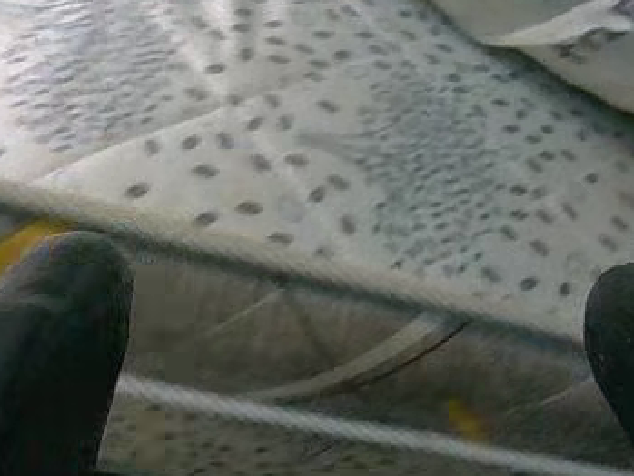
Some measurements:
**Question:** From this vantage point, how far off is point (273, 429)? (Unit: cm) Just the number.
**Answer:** 33.5

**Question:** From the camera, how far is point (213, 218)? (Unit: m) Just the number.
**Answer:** 0.288

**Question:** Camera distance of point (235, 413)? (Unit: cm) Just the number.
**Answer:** 32.0

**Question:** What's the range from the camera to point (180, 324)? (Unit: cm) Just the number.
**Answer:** 29.1

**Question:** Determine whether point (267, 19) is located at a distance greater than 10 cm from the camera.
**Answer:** Yes

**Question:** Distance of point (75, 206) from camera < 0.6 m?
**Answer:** Yes

